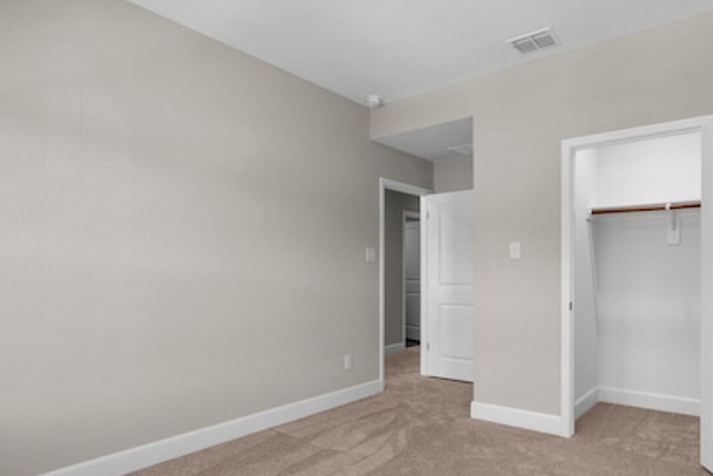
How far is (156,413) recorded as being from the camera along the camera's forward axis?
293 cm

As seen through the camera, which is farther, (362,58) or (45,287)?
(362,58)

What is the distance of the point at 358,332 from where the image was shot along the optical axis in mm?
4326

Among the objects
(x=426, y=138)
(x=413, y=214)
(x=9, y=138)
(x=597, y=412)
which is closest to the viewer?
(x=9, y=138)

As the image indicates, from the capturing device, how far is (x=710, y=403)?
241 cm

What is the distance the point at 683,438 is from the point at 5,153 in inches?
172

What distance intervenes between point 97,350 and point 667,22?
3926 mm

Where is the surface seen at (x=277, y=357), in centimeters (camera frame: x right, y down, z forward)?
(-59, 93, 363)

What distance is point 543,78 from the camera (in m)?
3.40

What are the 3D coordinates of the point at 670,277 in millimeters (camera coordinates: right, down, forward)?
(2610, 330, 3644)

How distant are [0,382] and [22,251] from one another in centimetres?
64

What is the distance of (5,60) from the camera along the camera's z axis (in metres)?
2.51

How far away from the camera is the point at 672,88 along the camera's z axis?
2827mm

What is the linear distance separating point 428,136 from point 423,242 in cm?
124

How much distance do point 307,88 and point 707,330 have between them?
3.33m

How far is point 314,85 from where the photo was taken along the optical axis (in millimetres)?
4046

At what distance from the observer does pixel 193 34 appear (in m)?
3.26

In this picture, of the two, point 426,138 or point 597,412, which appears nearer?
point 597,412

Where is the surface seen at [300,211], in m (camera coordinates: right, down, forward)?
(-0.43, -0.21, 3.88)

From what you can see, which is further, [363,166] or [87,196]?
[363,166]

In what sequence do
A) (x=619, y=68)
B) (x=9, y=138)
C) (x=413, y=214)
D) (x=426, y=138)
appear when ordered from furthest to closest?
(x=413, y=214), (x=426, y=138), (x=619, y=68), (x=9, y=138)

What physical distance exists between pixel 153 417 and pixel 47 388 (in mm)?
614

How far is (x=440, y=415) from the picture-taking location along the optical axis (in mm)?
3681
